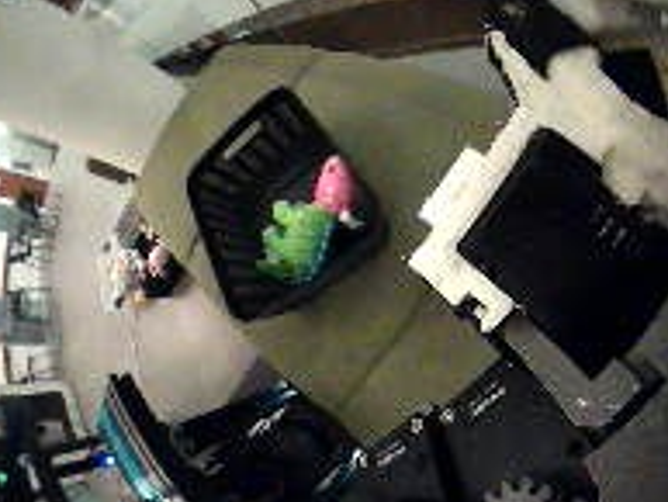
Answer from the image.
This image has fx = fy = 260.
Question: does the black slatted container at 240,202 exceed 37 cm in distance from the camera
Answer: yes

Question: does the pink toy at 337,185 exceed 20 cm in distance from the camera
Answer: yes

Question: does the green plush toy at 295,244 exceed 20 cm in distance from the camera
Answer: yes

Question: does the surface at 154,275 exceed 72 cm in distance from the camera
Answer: yes

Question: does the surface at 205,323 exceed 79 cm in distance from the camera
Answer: yes

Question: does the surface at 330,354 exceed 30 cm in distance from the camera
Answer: yes

